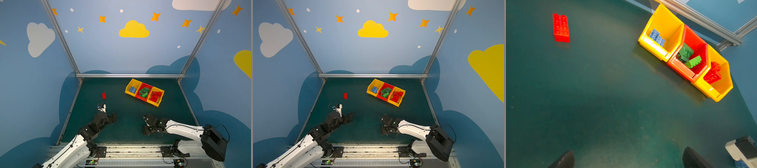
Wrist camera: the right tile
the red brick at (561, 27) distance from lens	26.0 centimeters
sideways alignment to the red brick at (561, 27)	15.4 centimeters to the left
